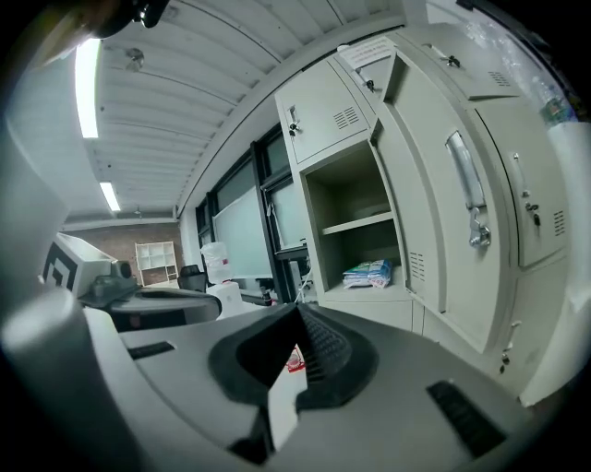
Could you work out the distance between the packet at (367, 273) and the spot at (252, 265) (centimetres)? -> 179.0
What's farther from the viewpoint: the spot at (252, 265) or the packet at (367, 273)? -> spot at (252, 265)
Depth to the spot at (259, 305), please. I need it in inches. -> 74.3
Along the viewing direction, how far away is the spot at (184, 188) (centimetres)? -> 276.4
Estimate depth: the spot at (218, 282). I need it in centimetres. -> 139.2
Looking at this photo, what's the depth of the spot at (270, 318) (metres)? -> 0.079
